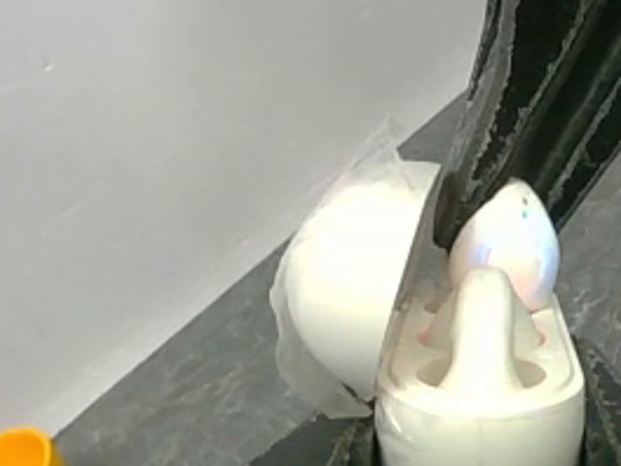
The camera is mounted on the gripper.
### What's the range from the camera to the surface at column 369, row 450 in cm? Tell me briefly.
About 10.1cm from the camera.

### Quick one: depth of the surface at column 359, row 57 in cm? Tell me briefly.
I'd estimate 77.6cm.

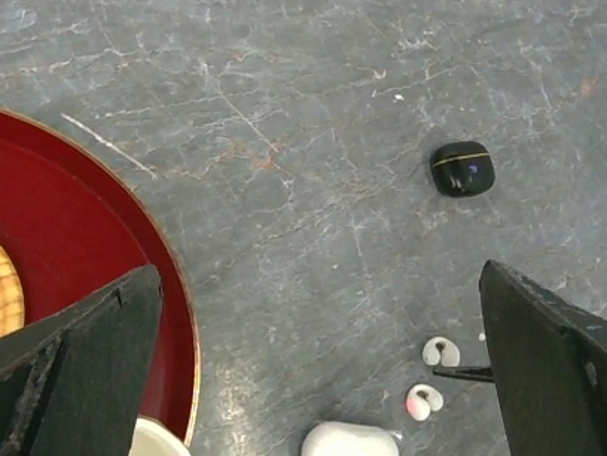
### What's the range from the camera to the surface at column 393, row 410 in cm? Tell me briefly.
About 41.4cm from the camera.

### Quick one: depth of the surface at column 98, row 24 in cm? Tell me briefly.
I'd estimate 38.9cm.

